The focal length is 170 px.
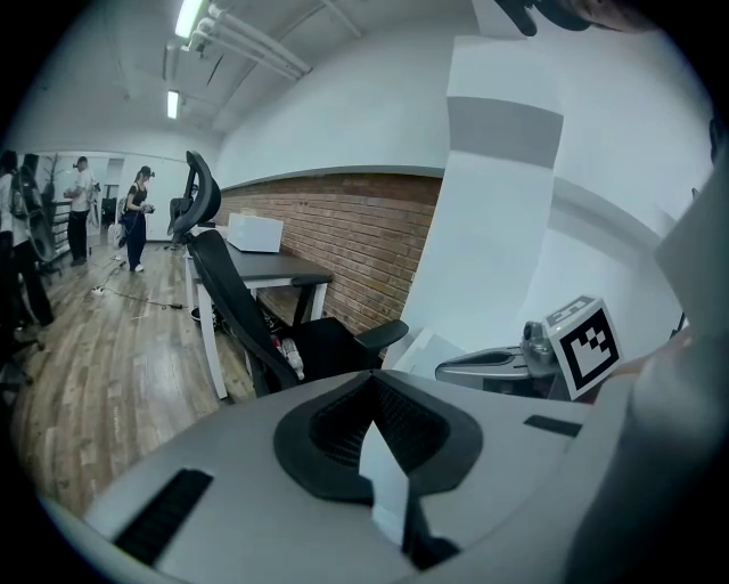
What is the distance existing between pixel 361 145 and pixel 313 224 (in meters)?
0.657

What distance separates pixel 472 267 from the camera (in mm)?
561

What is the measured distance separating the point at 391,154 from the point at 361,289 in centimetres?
76.7

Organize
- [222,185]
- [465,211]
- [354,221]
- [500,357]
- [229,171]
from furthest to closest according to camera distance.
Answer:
[222,185] → [229,171] → [354,221] → [465,211] → [500,357]

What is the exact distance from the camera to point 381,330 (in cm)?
59.8

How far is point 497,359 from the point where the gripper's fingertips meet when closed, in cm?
15.7

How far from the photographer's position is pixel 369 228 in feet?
3.265

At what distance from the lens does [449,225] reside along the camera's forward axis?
590 millimetres

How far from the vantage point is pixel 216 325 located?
1252 mm

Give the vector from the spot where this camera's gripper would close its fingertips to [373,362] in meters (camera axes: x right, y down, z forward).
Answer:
(0.016, 0.223, 0.512)

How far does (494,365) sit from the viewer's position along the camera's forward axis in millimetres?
144

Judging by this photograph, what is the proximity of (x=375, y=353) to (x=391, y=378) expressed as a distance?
1.746 feet

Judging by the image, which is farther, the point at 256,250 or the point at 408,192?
the point at 256,250

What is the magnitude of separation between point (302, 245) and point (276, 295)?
2.090ft

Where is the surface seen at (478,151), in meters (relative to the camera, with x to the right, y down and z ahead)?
(0.430, -0.530, 0.482)

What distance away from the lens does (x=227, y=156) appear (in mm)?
2261

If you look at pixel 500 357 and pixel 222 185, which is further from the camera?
pixel 222 185

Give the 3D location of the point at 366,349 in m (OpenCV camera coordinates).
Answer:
(-0.001, 0.185, 0.510)

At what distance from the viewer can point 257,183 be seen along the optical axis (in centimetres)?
176.1

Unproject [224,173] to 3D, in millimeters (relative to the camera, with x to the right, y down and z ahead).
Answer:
(-2591, -2112, 2256)

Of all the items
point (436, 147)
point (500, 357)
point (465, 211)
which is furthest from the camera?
point (436, 147)

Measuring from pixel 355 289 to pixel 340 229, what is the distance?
41.6 cm

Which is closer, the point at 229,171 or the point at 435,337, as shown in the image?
the point at 435,337

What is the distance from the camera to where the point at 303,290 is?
0.933 meters

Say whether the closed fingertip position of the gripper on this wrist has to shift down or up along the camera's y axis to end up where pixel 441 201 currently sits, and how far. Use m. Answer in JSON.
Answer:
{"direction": "up", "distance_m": 0.395}

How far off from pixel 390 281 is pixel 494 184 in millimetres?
670

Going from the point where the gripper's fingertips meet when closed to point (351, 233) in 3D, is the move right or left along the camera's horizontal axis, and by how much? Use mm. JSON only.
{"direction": "left", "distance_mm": 106}
